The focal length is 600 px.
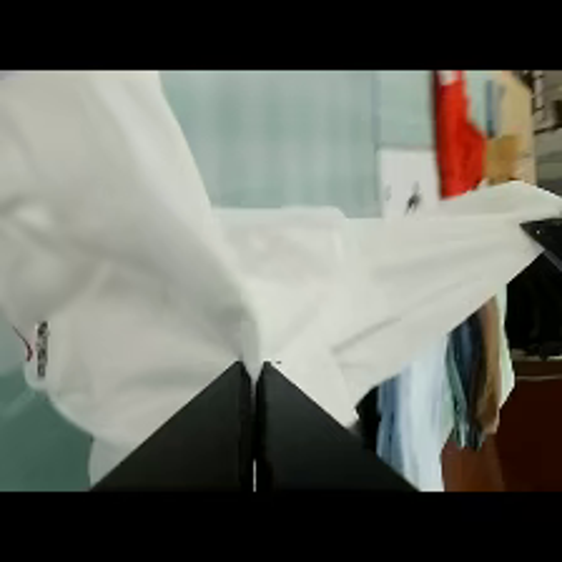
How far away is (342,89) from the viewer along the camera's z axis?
24.43 inches

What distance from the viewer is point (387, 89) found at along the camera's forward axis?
27.39 inches
